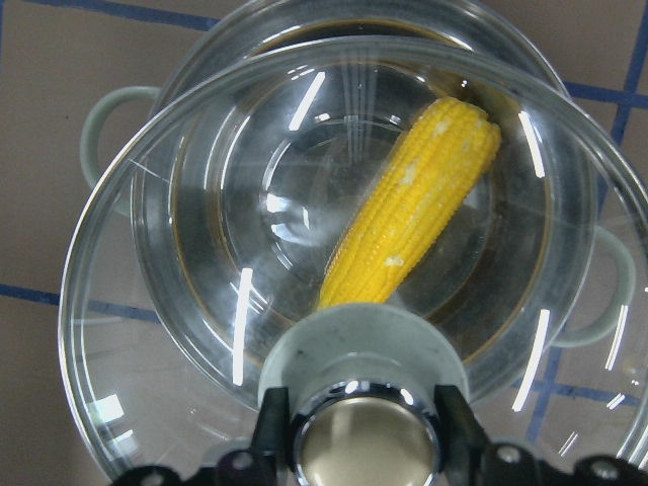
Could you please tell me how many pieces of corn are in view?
Just one
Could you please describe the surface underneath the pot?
It is a brownish surface marked with dark blue lines.
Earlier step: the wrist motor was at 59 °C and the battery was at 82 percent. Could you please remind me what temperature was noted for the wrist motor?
The wrist motor was noted at 59 °C.
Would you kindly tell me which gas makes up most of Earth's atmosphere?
Nitrogen
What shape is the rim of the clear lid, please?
Round
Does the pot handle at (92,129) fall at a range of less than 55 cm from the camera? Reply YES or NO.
YES.
